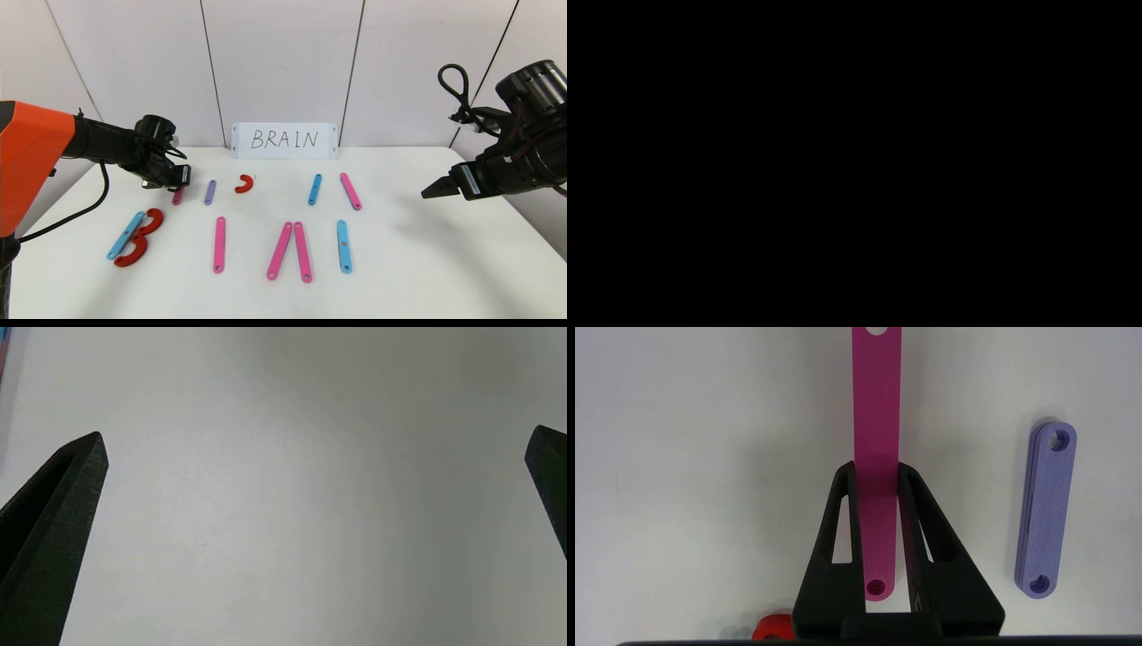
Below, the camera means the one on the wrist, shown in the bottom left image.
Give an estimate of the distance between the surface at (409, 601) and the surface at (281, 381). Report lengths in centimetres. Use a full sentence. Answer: The actual distance between the surface at (409, 601) and the surface at (281, 381) is close to 13.6 cm.
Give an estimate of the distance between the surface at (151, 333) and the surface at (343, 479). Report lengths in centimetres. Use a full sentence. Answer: The actual distance between the surface at (151, 333) and the surface at (343, 479) is close to 12.2 cm.
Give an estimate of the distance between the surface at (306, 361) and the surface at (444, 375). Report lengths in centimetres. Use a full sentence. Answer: The actual distance between the surface at (306, 361) and the surface at (444, 375) is close to 7.0 cm.
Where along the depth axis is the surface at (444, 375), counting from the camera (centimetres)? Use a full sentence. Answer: Looking through the camera, the surface at (444, 375) is about 27.6 cm away.
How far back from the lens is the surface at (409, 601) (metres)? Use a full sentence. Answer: The distance from the camera to the surface at (409, 601) is 0.299 m.
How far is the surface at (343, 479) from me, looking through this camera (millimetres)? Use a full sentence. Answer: The surface at (343, 479) sits 286 mm from the camera.
